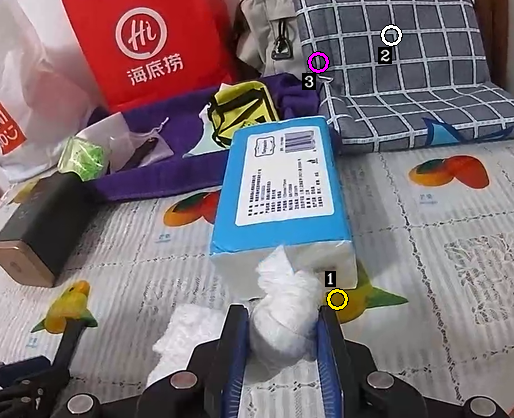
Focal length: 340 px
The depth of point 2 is 15.3 inches.
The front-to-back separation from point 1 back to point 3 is 7.1 inches.
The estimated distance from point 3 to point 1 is 12.2 inches.
